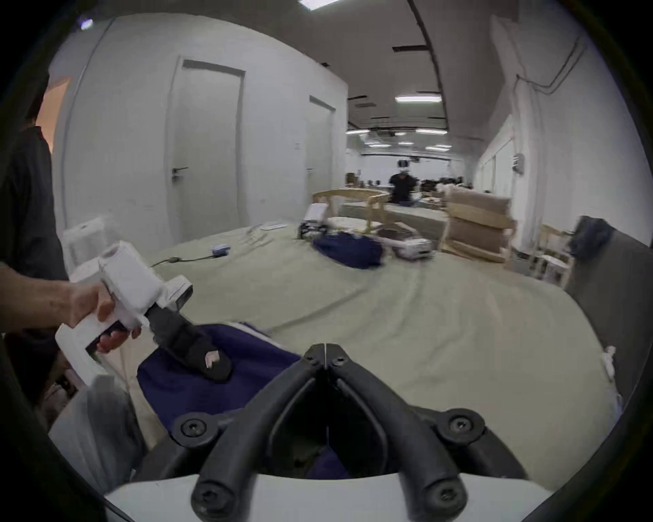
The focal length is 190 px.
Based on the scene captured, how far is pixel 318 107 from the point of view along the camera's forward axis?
104.46 inches

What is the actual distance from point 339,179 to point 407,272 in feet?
11.117

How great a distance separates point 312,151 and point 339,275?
2.951m

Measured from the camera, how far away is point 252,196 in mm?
2162

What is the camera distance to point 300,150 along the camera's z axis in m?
2.562

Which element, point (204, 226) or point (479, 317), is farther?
point (204, 226)

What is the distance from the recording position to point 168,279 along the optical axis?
0.532m

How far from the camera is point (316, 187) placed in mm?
3164

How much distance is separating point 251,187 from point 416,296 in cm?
222.3

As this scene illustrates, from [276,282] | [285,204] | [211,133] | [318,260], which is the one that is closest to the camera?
[276,282]

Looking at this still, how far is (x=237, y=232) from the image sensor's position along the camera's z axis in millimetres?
1092

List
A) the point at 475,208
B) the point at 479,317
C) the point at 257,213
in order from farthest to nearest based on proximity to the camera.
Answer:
the point at 257,213
the point at 475,208
the point at 479,317

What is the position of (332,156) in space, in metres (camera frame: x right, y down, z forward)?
(0.108, -1.960, 3.281)

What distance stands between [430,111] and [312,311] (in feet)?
30.840

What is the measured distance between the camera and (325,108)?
9.087ft

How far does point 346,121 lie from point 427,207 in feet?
9.206

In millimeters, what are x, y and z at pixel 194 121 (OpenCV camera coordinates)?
(-1320, -1406, 1291)

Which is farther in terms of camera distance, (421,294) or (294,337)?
(421,294)

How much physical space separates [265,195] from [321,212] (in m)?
1.678

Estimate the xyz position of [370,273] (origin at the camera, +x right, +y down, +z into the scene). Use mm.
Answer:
(141, 37, 608)

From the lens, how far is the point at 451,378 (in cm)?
24.2

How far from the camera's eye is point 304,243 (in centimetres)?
88.9

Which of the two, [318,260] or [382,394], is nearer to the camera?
[382,394]
